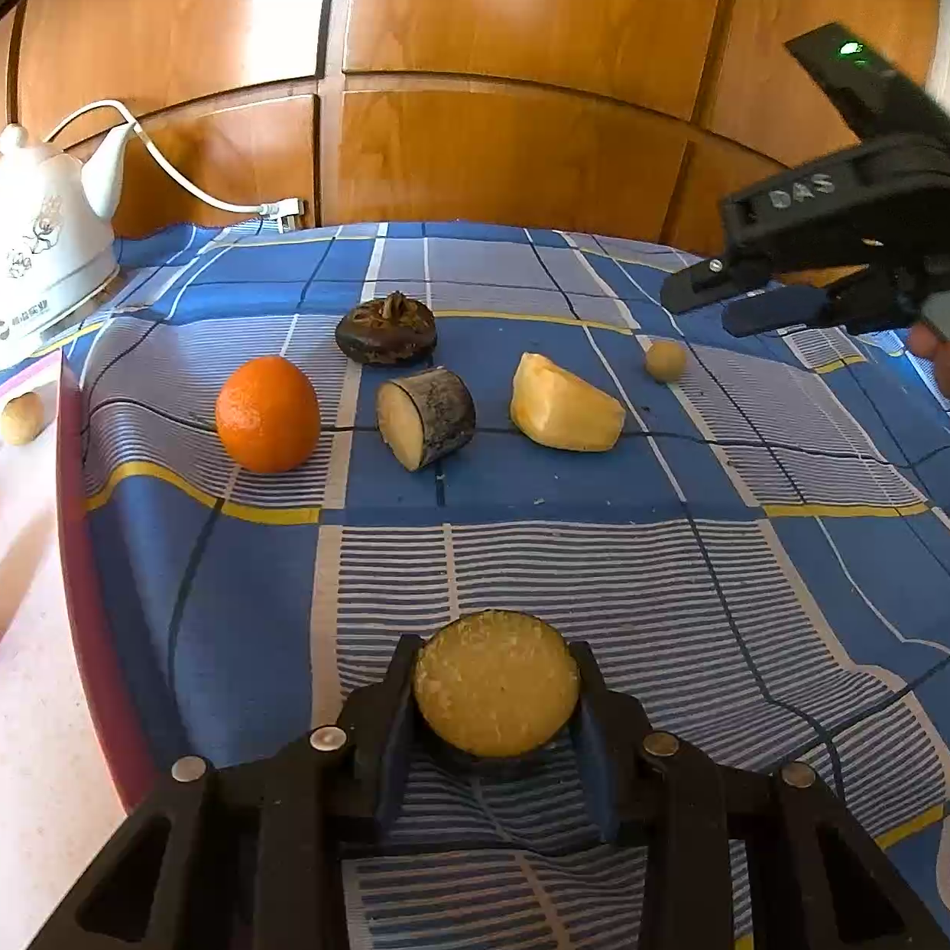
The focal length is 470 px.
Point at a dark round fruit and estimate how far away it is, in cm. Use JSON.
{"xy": [387, 329], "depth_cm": 19.8}
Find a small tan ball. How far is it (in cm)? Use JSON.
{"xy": [666, 361], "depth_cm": 23.4}
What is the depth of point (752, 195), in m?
0.097
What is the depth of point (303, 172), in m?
0.335
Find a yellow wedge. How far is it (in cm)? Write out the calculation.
Position in the image: (565, 407)
Edges: (512, 383), (615, 444)
Apparent span = √((615 - 512)² + (444 - 383)²) = 120 px
Actual span ≈ 4.8 cm
Distance from the camera = focal length × actual span / apparent span = 470 × 4.8 / 120 = 18.8 cm
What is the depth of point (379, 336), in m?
0.197
